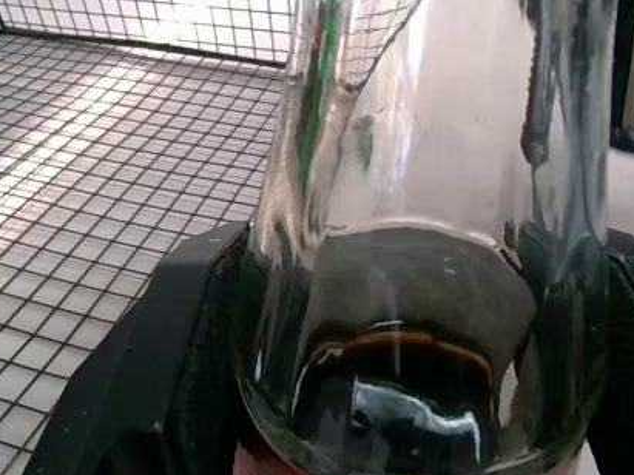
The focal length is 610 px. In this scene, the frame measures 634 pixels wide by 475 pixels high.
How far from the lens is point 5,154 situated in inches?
12.46

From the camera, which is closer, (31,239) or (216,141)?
(31,239)

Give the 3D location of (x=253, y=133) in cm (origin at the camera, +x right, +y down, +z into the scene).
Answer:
(-3.4, -5.7, 33.2)

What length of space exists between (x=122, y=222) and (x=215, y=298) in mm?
213

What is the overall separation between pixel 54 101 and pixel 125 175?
0.099 meters

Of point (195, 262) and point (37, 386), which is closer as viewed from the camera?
point (195, 262)

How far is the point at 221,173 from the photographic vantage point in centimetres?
30.3

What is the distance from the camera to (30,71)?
39.7cm

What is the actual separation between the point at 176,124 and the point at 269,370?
11.39 inches

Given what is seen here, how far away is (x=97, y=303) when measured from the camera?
0.238 m

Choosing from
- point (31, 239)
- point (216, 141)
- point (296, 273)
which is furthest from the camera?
point (216, 141)

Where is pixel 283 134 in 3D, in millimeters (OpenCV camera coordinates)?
(-4, -12, 72)

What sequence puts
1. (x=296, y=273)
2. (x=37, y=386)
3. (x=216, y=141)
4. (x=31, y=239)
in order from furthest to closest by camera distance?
(x=216, y=141), (x=31, y=239), (x=37, y=386), (x=296, y=273)

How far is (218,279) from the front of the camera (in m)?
0.076

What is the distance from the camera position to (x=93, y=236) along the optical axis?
267mm

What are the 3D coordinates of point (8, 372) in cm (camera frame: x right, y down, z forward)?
(-10.4, 4.5, 21.4)

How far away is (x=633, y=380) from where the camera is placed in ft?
0.226

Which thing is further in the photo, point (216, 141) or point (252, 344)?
point (216, 141)

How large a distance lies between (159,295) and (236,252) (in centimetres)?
1.2

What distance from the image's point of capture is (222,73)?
15.32 inches

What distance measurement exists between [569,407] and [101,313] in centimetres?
19.7

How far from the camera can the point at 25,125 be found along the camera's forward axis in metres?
0.341
